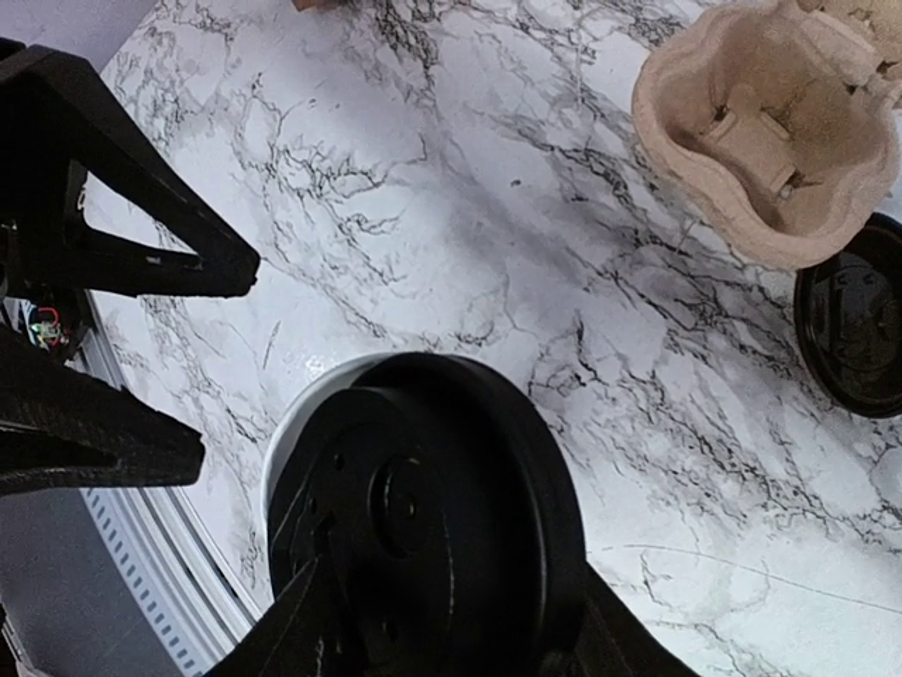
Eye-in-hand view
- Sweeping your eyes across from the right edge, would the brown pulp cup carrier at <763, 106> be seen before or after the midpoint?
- before
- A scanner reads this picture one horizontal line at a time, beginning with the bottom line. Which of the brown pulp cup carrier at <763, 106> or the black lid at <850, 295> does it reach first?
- the black lid
